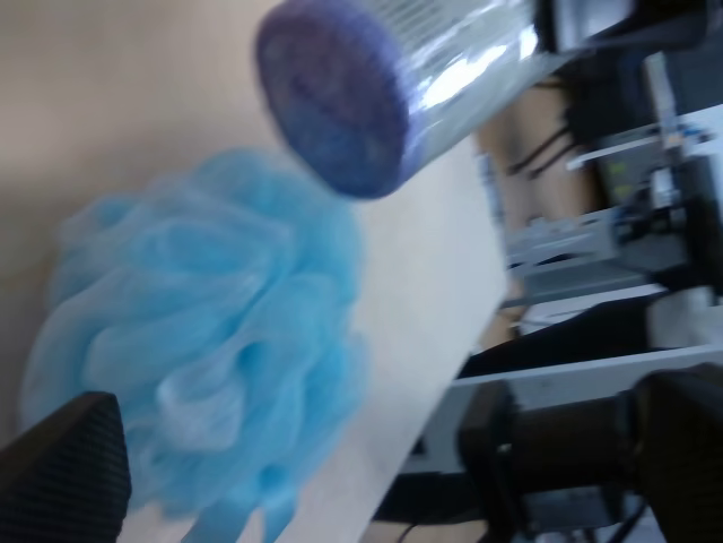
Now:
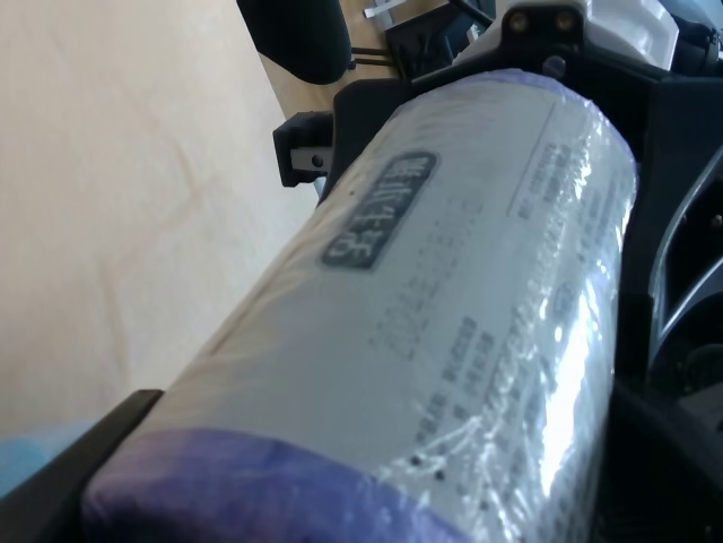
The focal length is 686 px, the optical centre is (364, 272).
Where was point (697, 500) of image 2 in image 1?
on the gripper
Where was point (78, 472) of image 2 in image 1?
on the gripper
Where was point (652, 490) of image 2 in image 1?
on the gripper
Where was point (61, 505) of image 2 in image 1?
on the gripper
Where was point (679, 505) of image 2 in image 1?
on the gripper
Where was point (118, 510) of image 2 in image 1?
on the gripper
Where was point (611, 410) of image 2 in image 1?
on the gripper
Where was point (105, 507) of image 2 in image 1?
on the gripper
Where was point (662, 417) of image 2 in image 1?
on the gripper
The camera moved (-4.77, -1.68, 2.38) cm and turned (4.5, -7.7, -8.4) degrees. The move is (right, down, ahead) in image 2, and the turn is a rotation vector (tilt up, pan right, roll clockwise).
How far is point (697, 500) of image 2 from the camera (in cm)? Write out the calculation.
Match in image 1: it moves with the camera, so can't triangulate
Depth ≈ 8.4 cm
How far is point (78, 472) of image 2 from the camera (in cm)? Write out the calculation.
Match in image 1: it moves with the camera, so can't triangulate
Depth ≈ 9.0 cm
